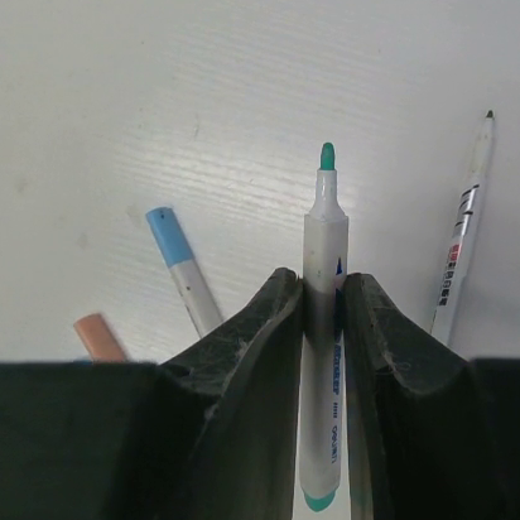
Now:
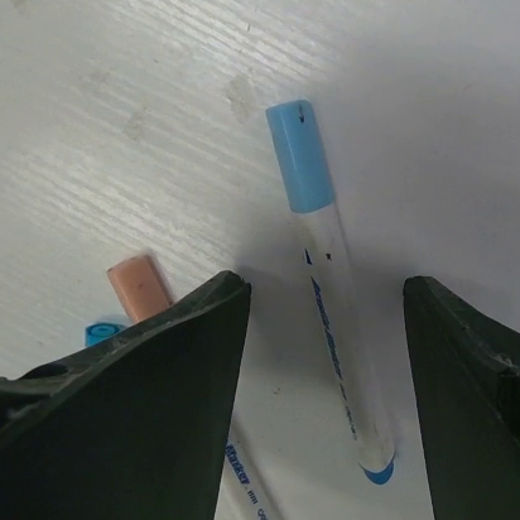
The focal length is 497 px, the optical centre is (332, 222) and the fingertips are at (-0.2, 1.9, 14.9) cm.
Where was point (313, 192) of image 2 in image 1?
[174, 254]
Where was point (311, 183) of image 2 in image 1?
[172, 249]
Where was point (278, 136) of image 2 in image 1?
[152, 227]
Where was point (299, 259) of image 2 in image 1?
[179, 297]
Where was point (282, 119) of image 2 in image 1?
[151, 218]
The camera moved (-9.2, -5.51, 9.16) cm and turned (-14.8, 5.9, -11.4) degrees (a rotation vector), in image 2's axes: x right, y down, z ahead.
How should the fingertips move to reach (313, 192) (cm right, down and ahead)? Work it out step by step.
In image 1: (174, 254)
Lens distortion: small
With the camera's turn undone = (174, 254) rotated by (14.8, -5.9, 11.4) degrees = (120, 84)
Parallax in x = 120 − 313 = -193 px
Pixels from centre = 120 − 332 = -212 px
Depth = (focal length × move right − pixels from centre × move ahead) ÷ parallax = (497 × (-9.2) − (-212) × 9.16) ÷ (-193) = (-4572.4 − (-1941.92)) ÷ (-193) = -2630.48 ÷ (-193) = 13.6 cm
Right of the camera = (x − centre x) × depth ÷ focal length = (313 − 332) × 13.6 ÷ 497 = -0.5 cm
Down from the camera = (y − centre y) × depth ÷ focal length = (192 − 222) × 13.6 ÷ 497 = -0.8 cm
Offset = (right, down, depth) − fingertips = (-0.5, -0.8, 13.6) − (-0.2, 1.9, 14.9) = (-0.3, -2.7, -1.3) cm
If I closed now, would that point be between the fingertips? no
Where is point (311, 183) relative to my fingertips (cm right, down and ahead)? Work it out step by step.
In image 1: (172, 249)
Lens distortion: small
With the camera's turn undone = (172, 249) rotated by (14.8, -5.9, 11.4) degrees = (119, 78)
Parallax in x = 119 − 311 = -192 px
Pixels from centre = 119 − 332 = -213 px
Depth = (focal length × move right − pixels from centre × move ahead) ÷ parallax = (497 × (-9.2) − (-213) × 9.16) ÷ (-192) = (-4572.4 − (-1951.08)) ÷ (-192) = -2621.32 ÷ (-192) = 13.7 cm
Right of the camera = (x − centre x) × depth ÷ focal length = (311 − 332) × 13.7 ÷ 497 = -0.6 cm
Down from the camera = (y − centre y) × depth ÷ focal length = (183 − 222) × 13.7 ÷ 497 = -1.1 cm
Offset = (right, down, depth) − fingertips = (-0.6, -1.1, 13.7) − (-0.2, 1.9, 14.9) = (-0.4, -3.0, -1.2) cm
If I closed now, would that point be between the fingertips? no
